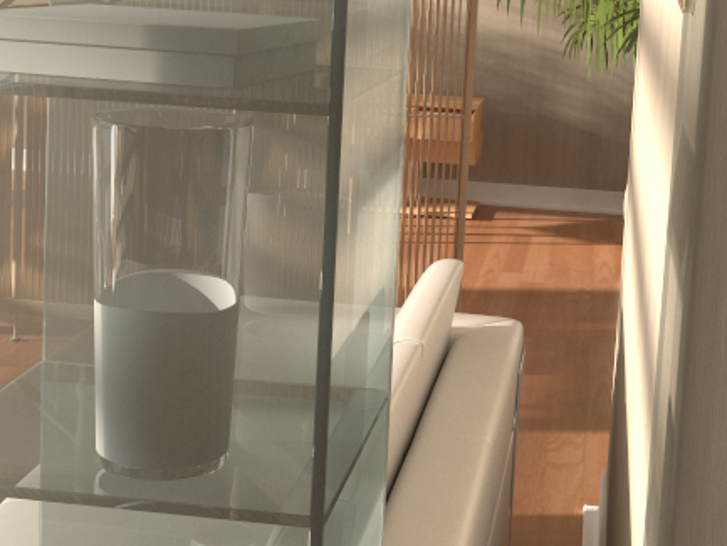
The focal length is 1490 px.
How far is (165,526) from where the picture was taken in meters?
1.19

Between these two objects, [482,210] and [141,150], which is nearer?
[141,150]

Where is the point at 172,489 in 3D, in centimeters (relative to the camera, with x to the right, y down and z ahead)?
(-15, 17, 118)

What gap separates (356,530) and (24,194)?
0.43 meters

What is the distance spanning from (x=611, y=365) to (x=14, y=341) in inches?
164

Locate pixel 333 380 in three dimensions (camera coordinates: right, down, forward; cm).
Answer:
(-2, 8, 115)

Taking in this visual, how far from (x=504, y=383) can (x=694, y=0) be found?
1640 millimetres

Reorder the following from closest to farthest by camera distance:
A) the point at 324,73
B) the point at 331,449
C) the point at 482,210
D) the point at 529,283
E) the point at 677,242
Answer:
the point at 324,73 < the point at 331,449 < the point at 677,242 < the point at 529,283 < the point at 482,210

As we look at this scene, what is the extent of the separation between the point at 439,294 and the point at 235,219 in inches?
70.3

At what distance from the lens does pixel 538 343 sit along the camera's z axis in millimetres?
5426

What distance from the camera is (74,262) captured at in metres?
1.15

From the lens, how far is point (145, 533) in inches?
46.9

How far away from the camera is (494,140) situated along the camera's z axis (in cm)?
821

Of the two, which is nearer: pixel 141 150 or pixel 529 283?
pixel 141 150

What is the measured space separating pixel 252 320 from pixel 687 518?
1.15 feet

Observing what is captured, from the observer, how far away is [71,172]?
114cm

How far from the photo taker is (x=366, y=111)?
3.96 ft

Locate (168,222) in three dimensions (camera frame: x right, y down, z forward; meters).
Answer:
(-0.15, -0.04, 1.13)

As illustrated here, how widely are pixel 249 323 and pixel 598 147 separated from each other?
7.15 m

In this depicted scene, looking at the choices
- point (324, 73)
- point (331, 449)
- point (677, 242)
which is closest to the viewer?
point (324, 73)

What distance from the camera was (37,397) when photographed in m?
1.18

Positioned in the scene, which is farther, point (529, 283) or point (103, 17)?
point (529, 283)

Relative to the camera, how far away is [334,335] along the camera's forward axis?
114 centimetres
